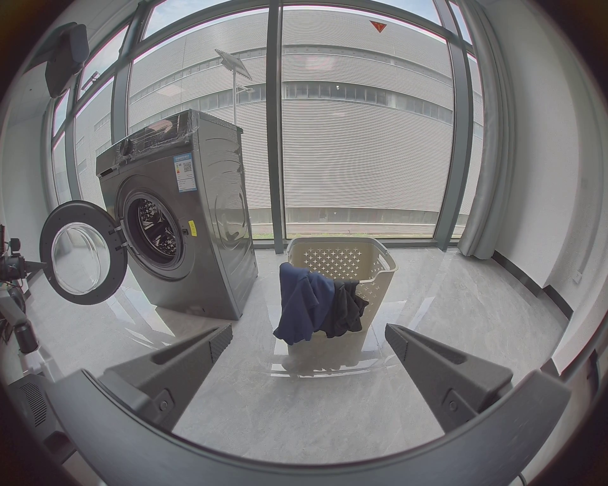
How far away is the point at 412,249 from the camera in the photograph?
1.296 m

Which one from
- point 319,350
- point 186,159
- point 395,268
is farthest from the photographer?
point 319,350

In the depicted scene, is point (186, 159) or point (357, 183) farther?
point (357, 183)

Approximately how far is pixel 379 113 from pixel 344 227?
0.920m

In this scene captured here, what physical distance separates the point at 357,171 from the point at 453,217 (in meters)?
0.958

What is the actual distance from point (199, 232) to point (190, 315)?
520 millimetres

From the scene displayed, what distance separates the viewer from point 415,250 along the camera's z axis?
1.277 metres

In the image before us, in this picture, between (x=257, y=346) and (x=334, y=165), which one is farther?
(x=334, y=165)

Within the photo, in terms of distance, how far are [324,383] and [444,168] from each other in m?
1.716

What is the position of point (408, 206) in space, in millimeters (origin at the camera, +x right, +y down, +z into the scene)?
(897, -308, 1249)

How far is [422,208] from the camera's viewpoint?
1.256 m

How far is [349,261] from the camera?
73.8 cm

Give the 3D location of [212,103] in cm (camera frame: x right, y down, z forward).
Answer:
(-65.1, -97.9, 84.7)

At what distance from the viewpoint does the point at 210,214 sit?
479 mm

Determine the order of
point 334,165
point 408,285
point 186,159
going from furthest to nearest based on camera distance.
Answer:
point 334,165
point 408,285
point 186,159

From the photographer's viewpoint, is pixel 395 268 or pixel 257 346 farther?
pixel 257 346

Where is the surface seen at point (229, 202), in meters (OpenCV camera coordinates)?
(-0.296, -0.159, 0.612)

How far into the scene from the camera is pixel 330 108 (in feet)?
3.005

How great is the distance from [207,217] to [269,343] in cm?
54.3

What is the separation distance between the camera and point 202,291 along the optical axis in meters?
0.601

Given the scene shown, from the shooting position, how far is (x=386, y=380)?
44.6 cm

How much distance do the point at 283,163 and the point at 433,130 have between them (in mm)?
1230

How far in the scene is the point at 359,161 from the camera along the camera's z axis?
109.1cm
